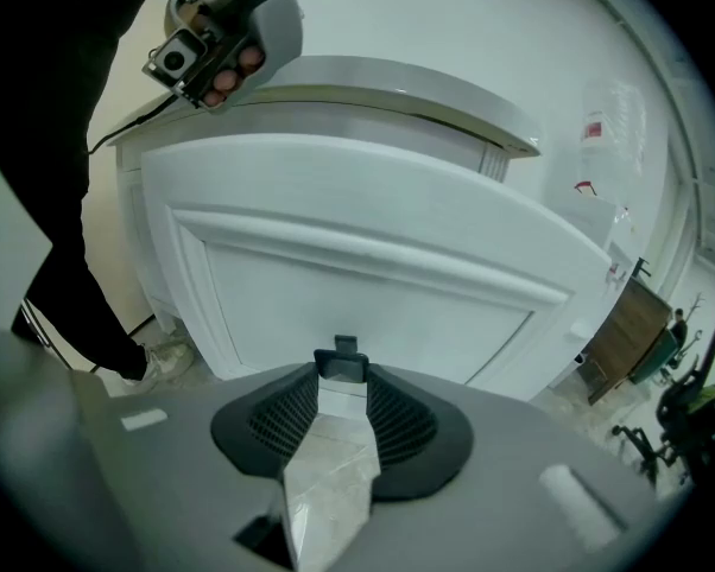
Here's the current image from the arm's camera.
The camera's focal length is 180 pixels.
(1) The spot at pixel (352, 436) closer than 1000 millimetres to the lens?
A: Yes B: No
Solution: A: Yes
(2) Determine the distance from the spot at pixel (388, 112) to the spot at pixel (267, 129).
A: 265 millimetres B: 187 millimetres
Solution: B: 187 millimetres
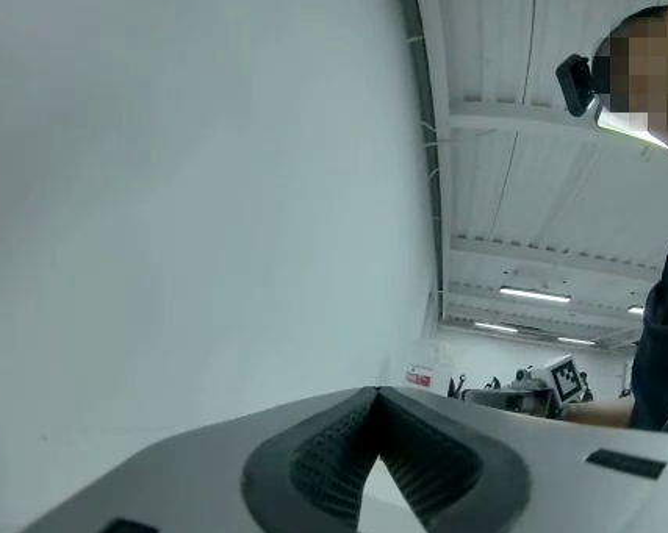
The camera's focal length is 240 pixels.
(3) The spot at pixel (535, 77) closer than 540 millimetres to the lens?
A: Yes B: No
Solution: B: No
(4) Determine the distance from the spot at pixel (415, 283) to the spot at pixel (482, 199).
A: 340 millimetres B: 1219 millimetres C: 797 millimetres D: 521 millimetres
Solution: B: 1219 millimetres
